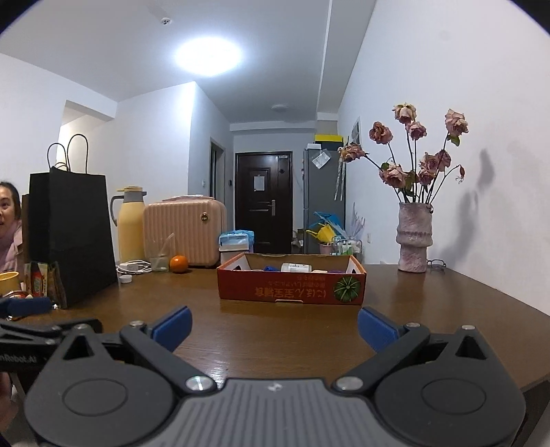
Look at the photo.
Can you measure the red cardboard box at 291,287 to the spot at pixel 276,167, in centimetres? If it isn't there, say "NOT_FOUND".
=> 482.1 cm
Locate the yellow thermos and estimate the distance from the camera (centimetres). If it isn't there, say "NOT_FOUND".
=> 130,225, 85.9 cm
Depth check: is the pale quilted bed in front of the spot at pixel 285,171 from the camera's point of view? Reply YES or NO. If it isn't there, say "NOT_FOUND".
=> NOT_FOUND
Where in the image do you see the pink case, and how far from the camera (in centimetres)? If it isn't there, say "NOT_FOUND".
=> 186,234, 85.0 cm
